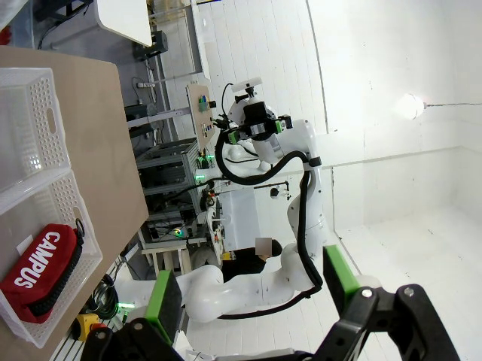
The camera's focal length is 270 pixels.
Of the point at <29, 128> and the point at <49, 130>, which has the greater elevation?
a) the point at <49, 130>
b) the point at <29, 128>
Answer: a
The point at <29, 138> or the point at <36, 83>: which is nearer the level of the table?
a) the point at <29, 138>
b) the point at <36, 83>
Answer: a
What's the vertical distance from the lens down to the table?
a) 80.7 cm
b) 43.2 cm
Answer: b
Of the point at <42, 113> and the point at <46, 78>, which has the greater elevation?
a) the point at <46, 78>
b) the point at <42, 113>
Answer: a
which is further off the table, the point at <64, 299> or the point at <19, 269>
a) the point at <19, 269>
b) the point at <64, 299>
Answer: b
